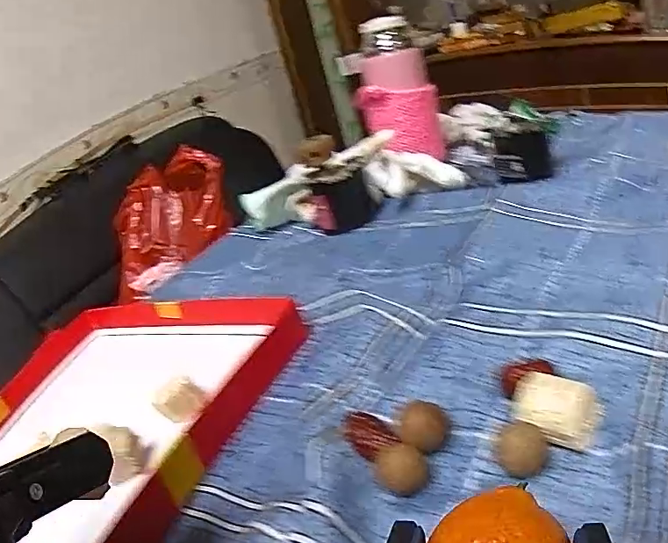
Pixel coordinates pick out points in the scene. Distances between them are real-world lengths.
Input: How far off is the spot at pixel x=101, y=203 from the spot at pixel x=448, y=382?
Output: The distance is about 130.0 cm.
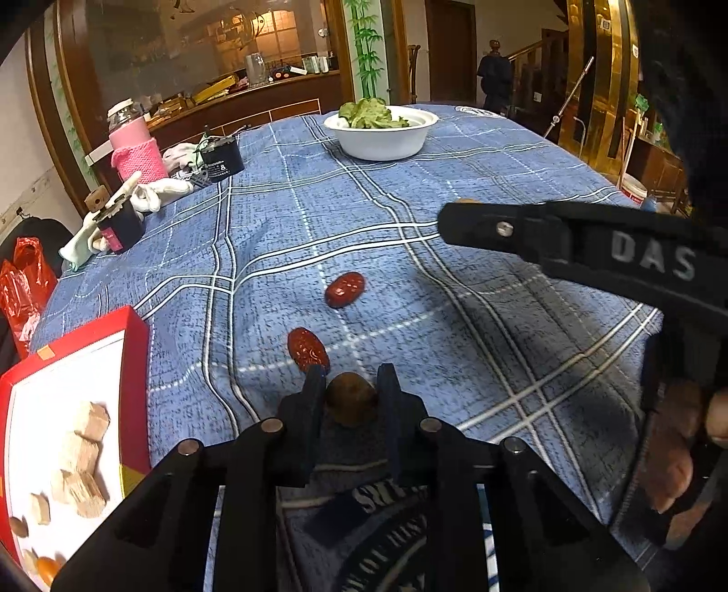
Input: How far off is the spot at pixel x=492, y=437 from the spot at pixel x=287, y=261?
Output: The distance is about 17.3 cm.
